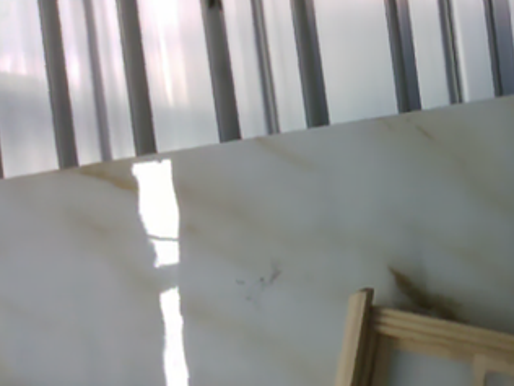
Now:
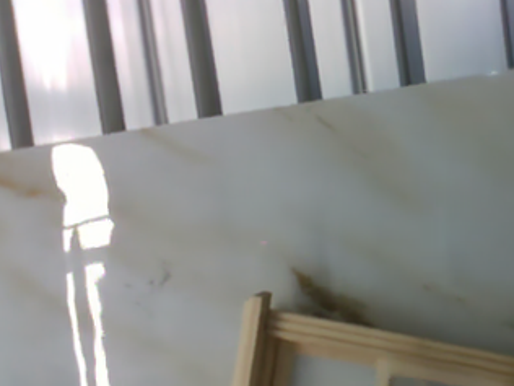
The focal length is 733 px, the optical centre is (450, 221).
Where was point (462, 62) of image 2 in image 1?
out of view
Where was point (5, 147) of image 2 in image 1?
[130, 154]
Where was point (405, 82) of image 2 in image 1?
[499, 93]
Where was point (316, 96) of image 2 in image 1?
[415, 107]
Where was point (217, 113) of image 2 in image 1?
[324, 123]
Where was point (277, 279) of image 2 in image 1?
[376, 277]
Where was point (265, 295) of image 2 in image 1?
[369, 291]
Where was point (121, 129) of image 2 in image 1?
[236, 138]
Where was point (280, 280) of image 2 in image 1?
[379, 279]
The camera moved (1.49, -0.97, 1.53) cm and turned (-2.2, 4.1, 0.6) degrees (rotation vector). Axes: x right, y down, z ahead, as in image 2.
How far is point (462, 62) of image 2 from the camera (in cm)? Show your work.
Match in image 1: out of view, so can't triangulate
Depth: about 26.8 cm
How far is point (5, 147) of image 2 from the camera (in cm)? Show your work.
Match in image 1: (130, 154)
Lens distortion: small
With the camera's turn undone = (130, 154) rotated by (2.2, -4.1, -0.6) degrees = (63, 126)
Disparity in x = 63 - 5 = 58 px
Pixels from centre = 63 - 450 = -387 px
Depth = (focal length * move right - pixels from centre * move ahead) / disparity = (733 * 1.49 - (-387) * 1.53) / 58 = (1092.17 - (-592.11)) / 58 = 1684.28 / 58 = 29.0 cm
